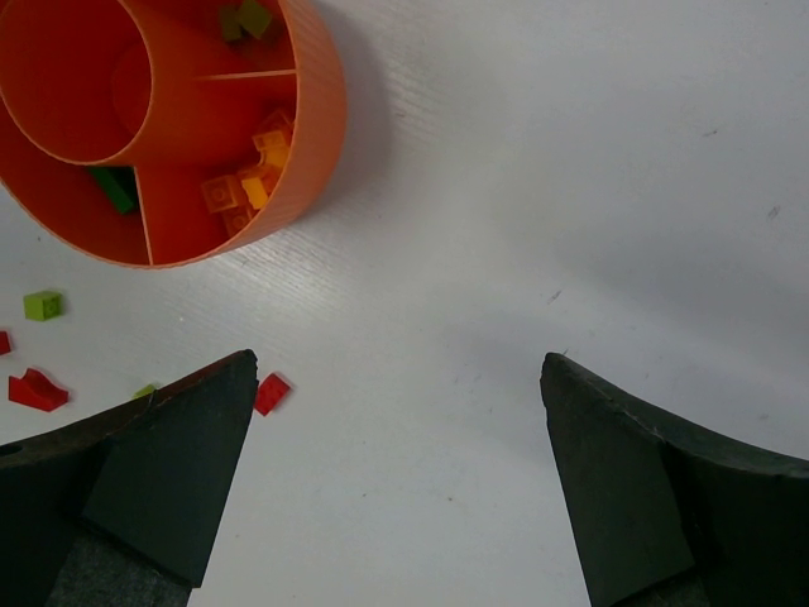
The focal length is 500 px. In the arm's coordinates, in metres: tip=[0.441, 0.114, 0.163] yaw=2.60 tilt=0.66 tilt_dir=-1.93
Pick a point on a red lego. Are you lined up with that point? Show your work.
Red lego: pixel (34, 391)
Where the gripper would land if lowered straight down: (443, 274)
Gap right in the picture: about -0.279 m
Gap up in the picture: about -0.086 m
Picture right, in the arm's axes = (cos(yaw), sin(yaw)) = (cos(2.60), sin(2.60)) = (-0.857, 0.516)
Picture up, in the arm's axes = (-sin(yaw), cos(yaw)) = (-0.516, -0.857)
Move = gap right * picture right + gap up * picture up = -0.279 * (-0.857, 0.516) + (-0.086) * (-0.516, -0.857) = (0.283, -0.070) m
New position = tip + move = (0.441, 0.114) + (0.283, -0.070) = (0.724, 0.044) m
Length of the move = sqrt(0.283^2 + (-0.070)^2) = 0.292 m
Lined up (within 0.02 m)? 0.292 >= 0.02, so no
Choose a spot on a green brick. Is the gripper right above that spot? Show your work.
Green brick: pixel (43, 306)
Where the gripper would land if lowered straight down: (443, 274)
Gap right in the picture: about -0.260 m
Gap up in the picture: about -0.026 m
Picture right, in the arm's axes = (cos(yaw), sin(yaw)) = (cos(2.60), sin(2.60)) = (-0.857, 0.516)
Picture up, in the arm's axes = (-sin(yaw), cos(yaw)) = (-0.516, -0.857)
Move = gap right * picture right + gap up * picture up = -0.260 * (-0.857, 0.516) + (-0.026) * (-0.516, -0.857) = (0.236, -0.112) m
New position = tip + move = (0.441, 0.114) + (0.236, -0.112) = (0.677, 0.002) m
Length of the move = sqrt(0.236^2 + (-0.112)^2) = 0.261 m
Lined up (within 0.02 m)? 0.261 >= 0.02, so no
